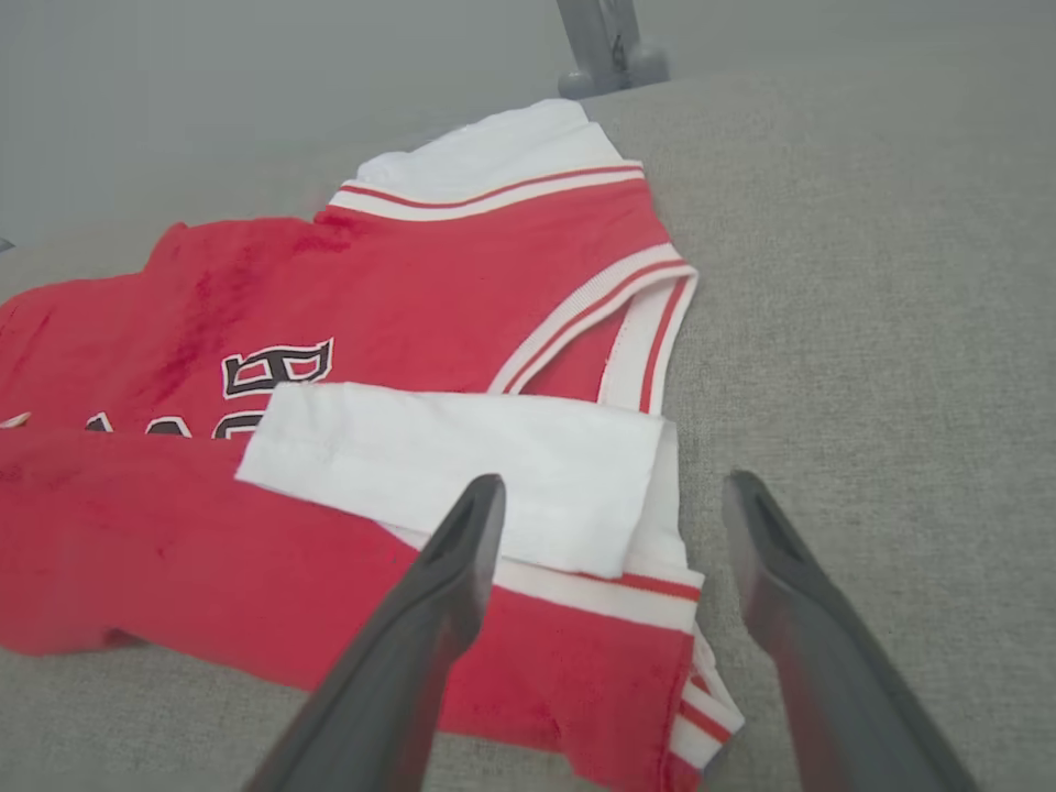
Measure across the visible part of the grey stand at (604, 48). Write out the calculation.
True span: about 9.0 cm
Opposite edges: (570, 49), (657, 48)
Span in pixels = sqrt((657 - 570)^2 + (49 - 48)^2) = 87 px
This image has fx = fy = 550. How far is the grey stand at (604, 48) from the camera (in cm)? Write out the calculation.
Depth = focal length * true span / span in pixels = 550 * 9.0 / 87 = 56.9 cm
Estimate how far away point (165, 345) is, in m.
0.249
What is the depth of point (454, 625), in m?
0.078
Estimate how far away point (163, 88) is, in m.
0.594
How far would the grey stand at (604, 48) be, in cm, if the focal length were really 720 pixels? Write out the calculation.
Depth = focal length * true span / span in pixels = 720 * 9.0 / 87 = 74.5 cm
